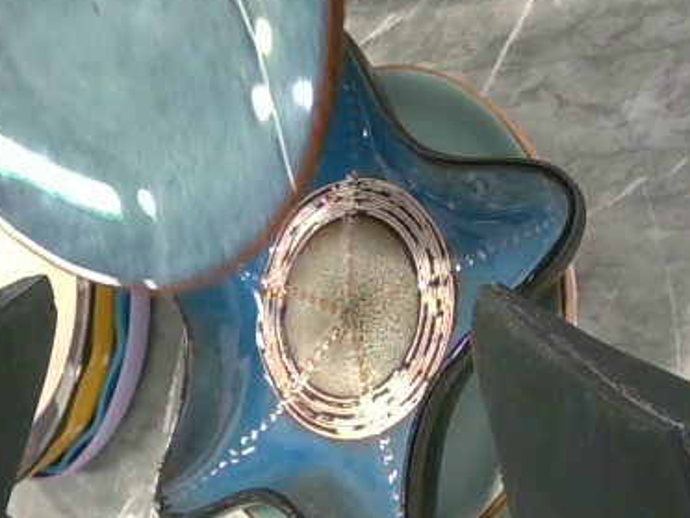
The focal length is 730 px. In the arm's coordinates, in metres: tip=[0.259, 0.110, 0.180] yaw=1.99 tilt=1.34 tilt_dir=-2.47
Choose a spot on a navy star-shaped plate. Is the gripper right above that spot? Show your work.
Navy star-shaped plate: pixel (329, 349)
Going straight down, the gripper lands at: (615, 375)
Offset right in the picture ≈ -0.097 m
Offset up in the picture ≈ 0.015 m
Picture right, in the arm's axes = (cos(yaw), sin(yaw)) = (cos(1.99), sin(1.99)) = (-0.407, 0.913)
Picture up, in the arm's axes = (-sin(yaw), cos(yaw)) = (-0.913, -0.407)
Move = offset right × picture right + offset up × picture up = -0.097 × (-0.407, 0.913) + 0.015 × (-0.913, -0.407) = (0.026, -0.095) m
Goal = tip + move = (0.259, 0.110) + (0.026, -0.095) = (0.285, 0.015) m
Length of the move = √(0.026² + (-0.095)²) = 0.098 m
Lined up (within 0.02 m)? 0.098 ≥ 0.02, so no
